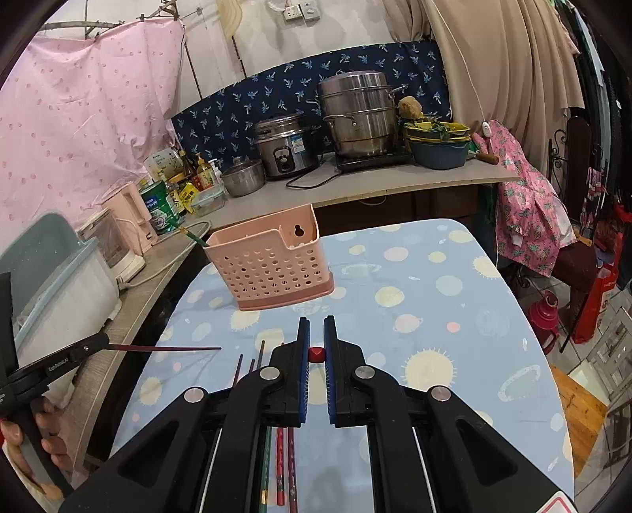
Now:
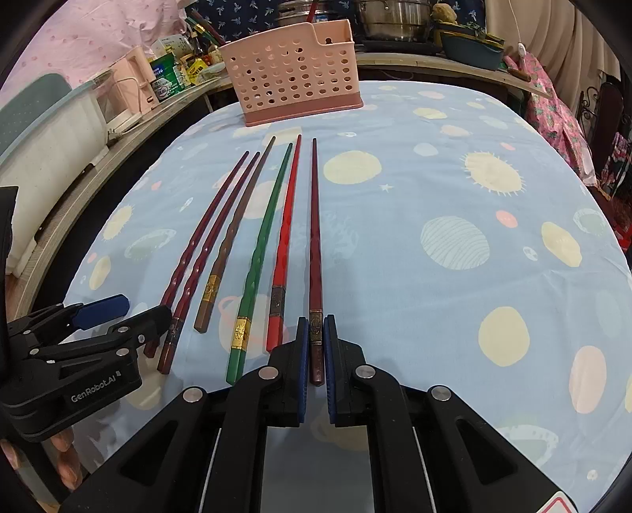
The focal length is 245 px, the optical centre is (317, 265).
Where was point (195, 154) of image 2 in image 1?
[202, 338]
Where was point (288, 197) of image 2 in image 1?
hidden
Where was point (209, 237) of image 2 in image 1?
hidden
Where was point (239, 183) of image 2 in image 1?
hidden
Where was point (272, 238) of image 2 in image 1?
[272, 445]
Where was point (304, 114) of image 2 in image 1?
[286, 304]
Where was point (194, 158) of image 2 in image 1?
[203, 345]
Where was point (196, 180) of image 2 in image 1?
[210, 376]
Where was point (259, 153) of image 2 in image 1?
[254, 359]
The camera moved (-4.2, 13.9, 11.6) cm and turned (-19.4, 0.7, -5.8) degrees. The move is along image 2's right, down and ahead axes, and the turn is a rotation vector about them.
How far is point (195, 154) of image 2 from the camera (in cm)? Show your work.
Match in image 1: (202, 338)
Lens distortion: too large to triangulate
Depth: about 30.7 cm
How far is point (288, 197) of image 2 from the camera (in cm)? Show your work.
Match in image 1: hidden, so can't triangulate
Depth: about 19.0 cm
